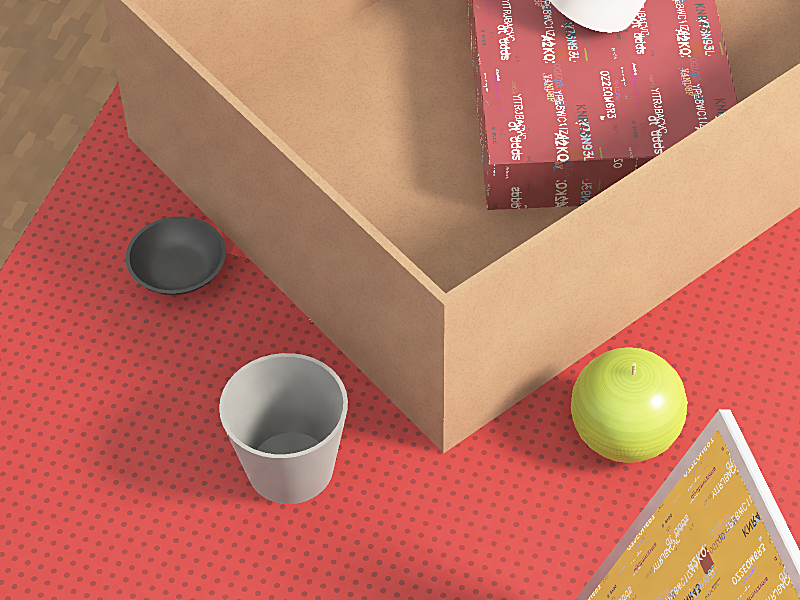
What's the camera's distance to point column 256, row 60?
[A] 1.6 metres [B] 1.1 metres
[A] 1.6 metres
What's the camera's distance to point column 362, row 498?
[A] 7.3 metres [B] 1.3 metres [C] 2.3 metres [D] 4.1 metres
[B] 1.3 metres
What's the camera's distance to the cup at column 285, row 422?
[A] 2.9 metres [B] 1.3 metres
[B] 1.3 metres
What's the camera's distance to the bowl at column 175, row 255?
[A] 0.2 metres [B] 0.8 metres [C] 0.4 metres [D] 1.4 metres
[D] 1.4 metres
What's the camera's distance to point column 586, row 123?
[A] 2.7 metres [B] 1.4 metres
[B] 1.4 metres
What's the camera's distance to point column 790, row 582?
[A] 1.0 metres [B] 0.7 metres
[A] 1.0 metres
